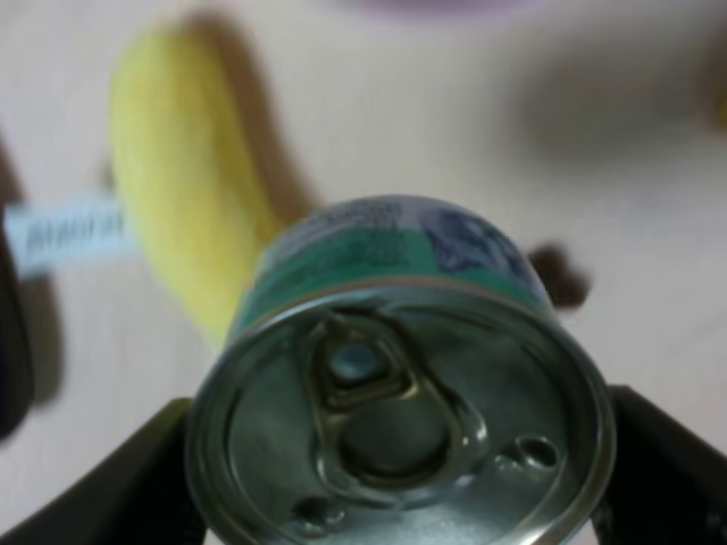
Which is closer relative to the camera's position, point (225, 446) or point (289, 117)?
point (225, 446)

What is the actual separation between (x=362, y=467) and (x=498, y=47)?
0.17 meters

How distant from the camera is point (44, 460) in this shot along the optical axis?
0.29 meters

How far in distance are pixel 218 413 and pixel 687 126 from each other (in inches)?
7.80

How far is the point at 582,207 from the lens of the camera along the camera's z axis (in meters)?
0.24

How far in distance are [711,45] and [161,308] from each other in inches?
8.41

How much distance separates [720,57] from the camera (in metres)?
0.22

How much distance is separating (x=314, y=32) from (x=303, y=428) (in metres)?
0.17

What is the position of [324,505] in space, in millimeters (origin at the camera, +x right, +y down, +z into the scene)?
(-5, 34, 98)

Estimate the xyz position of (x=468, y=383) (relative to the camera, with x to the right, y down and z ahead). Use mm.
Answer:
(14, 16, 93)

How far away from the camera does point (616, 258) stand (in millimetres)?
239

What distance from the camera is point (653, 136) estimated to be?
23.2 centimetres

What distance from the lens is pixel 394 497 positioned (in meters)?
0.10

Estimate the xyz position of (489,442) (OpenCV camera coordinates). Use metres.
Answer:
(0.018, 0.024, 0.096)

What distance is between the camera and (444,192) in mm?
243

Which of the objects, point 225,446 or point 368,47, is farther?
point 368,47

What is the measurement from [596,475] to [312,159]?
0.559 feet

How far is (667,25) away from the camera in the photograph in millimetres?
223

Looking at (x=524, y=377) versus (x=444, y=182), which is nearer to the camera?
(x=524, y=377)

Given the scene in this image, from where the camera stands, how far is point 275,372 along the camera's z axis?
9.3 cm

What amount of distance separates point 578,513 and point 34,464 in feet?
0.86
